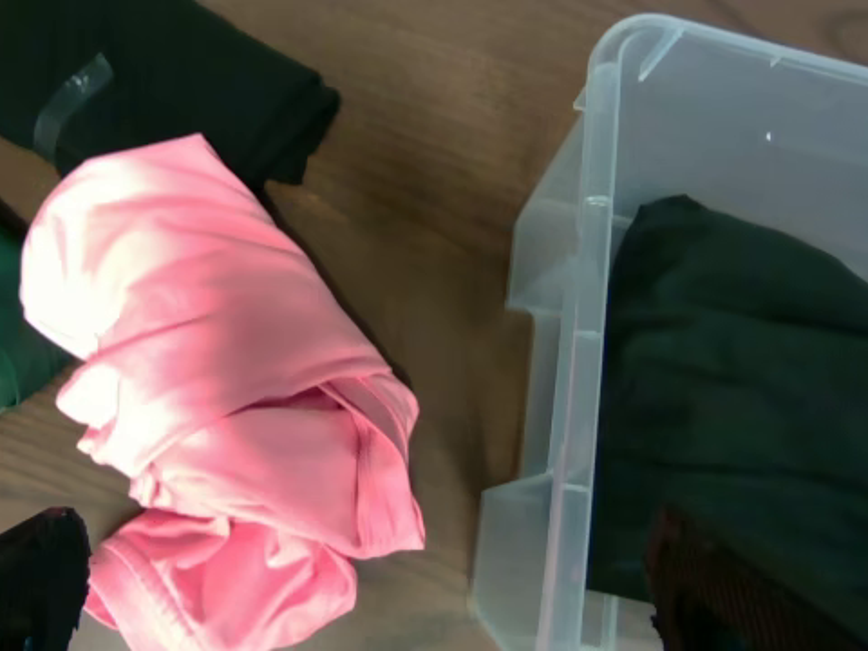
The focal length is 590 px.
**How far forward along the gripper's axis does the pink garment at x=235, y=395 sit relative to the gripper's fingertips in millimeters?**
~137 millimeters.

**To grab the pink garment at x=235, y=395, do I steer left or right?**
Left.

